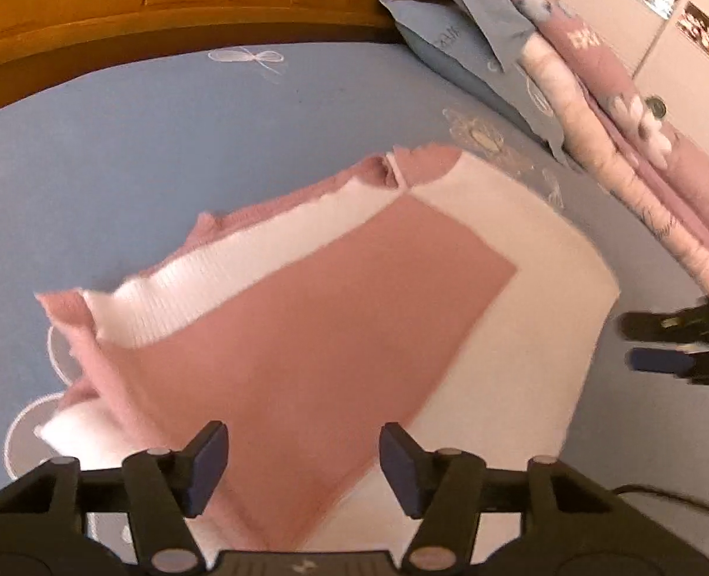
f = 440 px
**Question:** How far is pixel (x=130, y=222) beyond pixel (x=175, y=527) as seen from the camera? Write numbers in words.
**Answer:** Eight inches.

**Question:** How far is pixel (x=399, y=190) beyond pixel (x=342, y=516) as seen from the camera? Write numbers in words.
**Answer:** Eight inches.

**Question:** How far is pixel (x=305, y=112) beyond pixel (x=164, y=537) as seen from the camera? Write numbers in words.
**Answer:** Fifteen inches.

